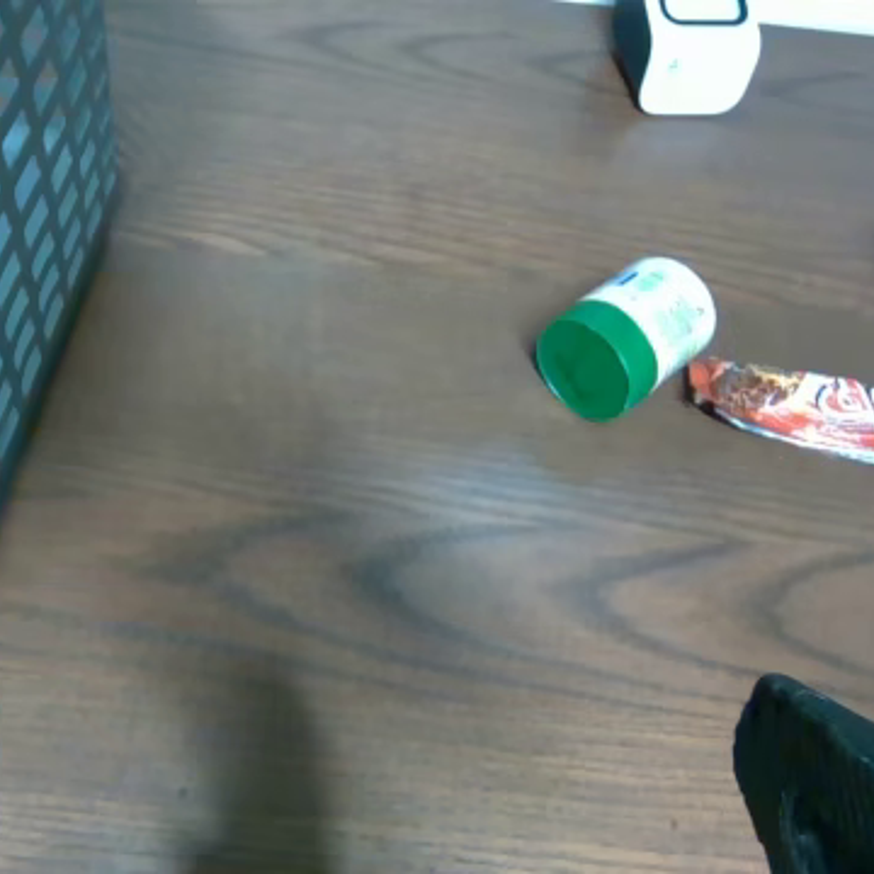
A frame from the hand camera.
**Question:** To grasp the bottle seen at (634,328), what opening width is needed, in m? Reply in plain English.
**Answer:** The span of the bottle seen at (634,328) from edge to edge is 0.062 m.

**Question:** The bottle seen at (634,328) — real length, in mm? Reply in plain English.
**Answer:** From one end to the other, the bottle seen at (634,328) is roughly 102 mm.

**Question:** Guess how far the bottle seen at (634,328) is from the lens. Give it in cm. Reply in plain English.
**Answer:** Along the camera's viewing axis, the bottle seen at (634,328) is 42.0 cm out.

